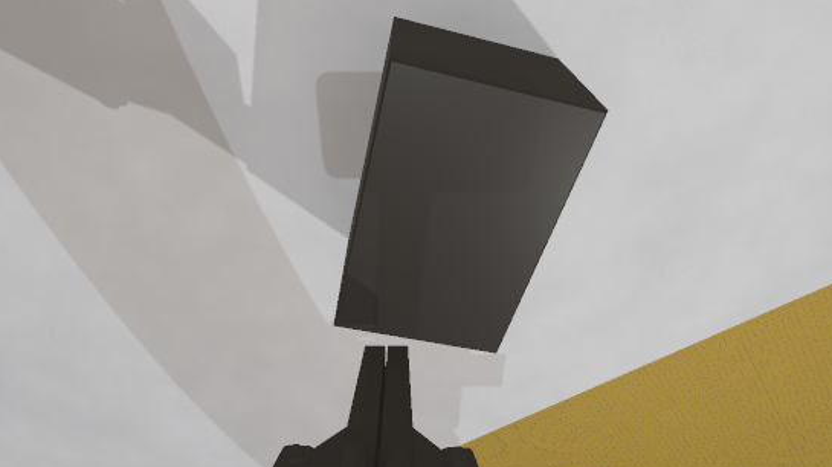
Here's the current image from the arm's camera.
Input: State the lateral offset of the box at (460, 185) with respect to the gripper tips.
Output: Right: 2.2 cm
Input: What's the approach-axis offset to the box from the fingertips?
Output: ~1.4 cm
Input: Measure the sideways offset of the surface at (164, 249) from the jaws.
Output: Left: 10.4 cm
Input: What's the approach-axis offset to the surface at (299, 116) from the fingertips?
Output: ~6.9 cm
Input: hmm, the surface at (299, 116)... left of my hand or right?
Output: Left
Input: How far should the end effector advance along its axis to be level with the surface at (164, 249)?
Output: ~7.0 cm
